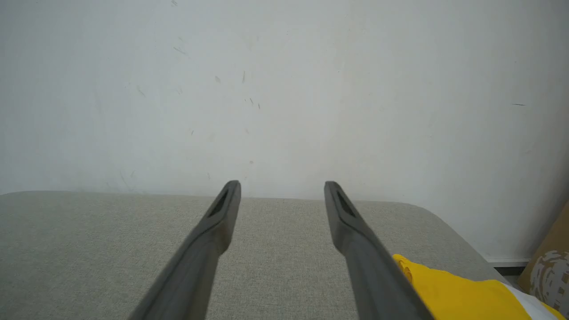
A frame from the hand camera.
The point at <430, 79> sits 503 mm from the camera.
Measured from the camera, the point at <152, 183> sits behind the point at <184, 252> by 563 mm.
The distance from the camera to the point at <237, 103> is 544 mm.
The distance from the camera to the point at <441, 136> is 541 mm.
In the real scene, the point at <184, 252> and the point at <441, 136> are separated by 643 mm, point to point.
